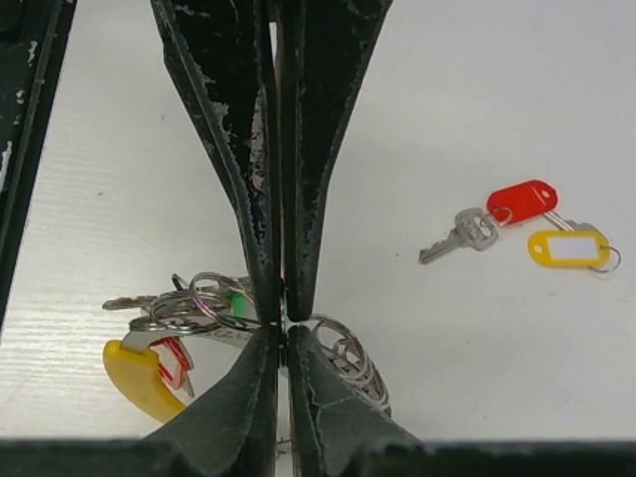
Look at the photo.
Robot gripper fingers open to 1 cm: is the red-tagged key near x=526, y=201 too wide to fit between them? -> yep
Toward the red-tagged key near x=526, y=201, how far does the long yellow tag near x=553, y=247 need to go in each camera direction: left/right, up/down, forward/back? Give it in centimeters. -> left by 1.2 cm, up by 2.7 cm, forward by 0.9 cm
